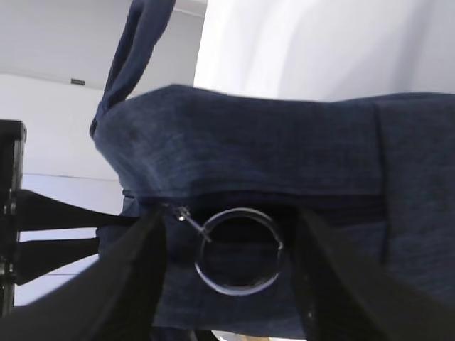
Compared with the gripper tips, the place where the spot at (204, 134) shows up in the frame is higher.
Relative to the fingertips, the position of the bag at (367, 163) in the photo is higher.
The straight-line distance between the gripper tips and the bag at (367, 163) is 65 millimetres.
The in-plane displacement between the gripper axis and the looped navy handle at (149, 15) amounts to 34 millimetres to the left and 66 millimetres up.
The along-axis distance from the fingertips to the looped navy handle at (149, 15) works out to 81 millimetres.
